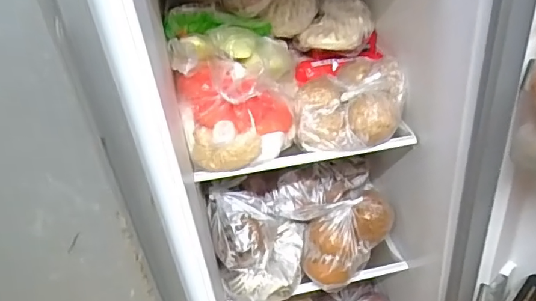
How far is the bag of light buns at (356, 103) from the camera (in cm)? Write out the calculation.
Edges: (294, 103), (403, 103)
True size ≈ 16.8 cm
Apparent size = 403 − 294 = 109 px
Focal length ≈ 480 px
Depth = focal length × true size ÷ apparent size = 480 × 16.8 ÷ 109 = 74.0 cm
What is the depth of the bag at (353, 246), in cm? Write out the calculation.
Edges: (382, 195), (306, 275)
True size ≈ 20.8 cm
Apparent size = √((382 − 306)² + (275 − 195)²) = 110 px
Depth = focal length × true size ÷ apparent size = 480 × 20.8 ÷ 110 = 90.8 cm
